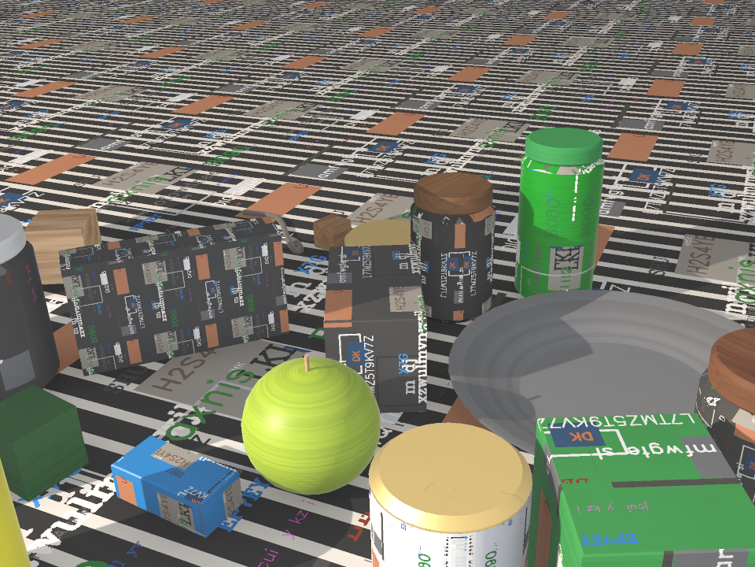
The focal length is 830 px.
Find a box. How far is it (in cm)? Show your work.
Pixel: (175, 293)
Opposite edges: (70, 313), (283, 269)
Size in pixels = sqrt((283 - 70)^2 + (313 - 269)^2) = 217 px
True size: about 16.1 cm
Distance = focal length * true size / size in pixels = 830 * 16.1 / 217 = 61.6 cm
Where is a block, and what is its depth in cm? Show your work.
Pixel: (39, 441)
Opposite edges: (27, 387), (51, 487)
Size in pixels = sqrt((51 - 27)^2 + (487 - 387)^2) = 103 px
True size: about 6.6 cm
Distance = focal length * true size / size in pixels = 830 * 6.6 / 103 = 53.2 cm
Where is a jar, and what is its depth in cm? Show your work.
Pixel: (454, 244)
Opposite edges: (452, 172), (452, 322)
Size in pixels = 322 - 172 = 150 px
True size: about 12.2 cm
Distance = focal length * true size / size in pixels = 830 * 12.2 / 150 = 67.5 cm
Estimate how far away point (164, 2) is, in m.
2.435
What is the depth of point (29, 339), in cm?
58.4
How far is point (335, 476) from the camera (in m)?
0.470
